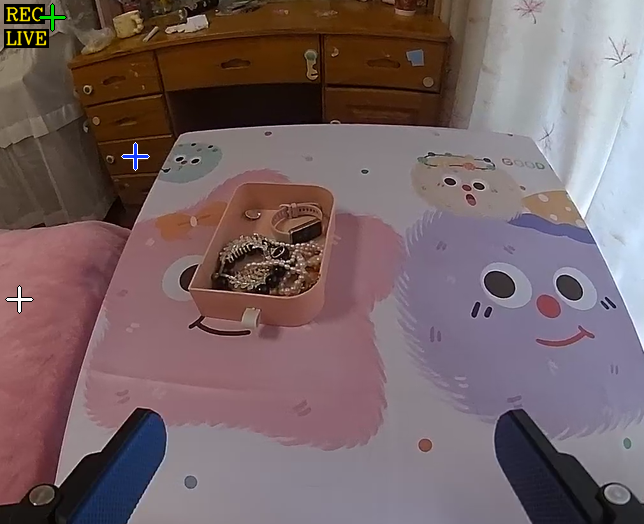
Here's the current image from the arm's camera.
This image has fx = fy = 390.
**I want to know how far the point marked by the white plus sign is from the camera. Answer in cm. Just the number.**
61.3

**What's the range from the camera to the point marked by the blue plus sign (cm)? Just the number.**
130.9

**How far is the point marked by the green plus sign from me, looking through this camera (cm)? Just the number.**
94.4

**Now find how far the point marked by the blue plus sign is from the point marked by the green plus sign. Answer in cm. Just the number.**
66.9

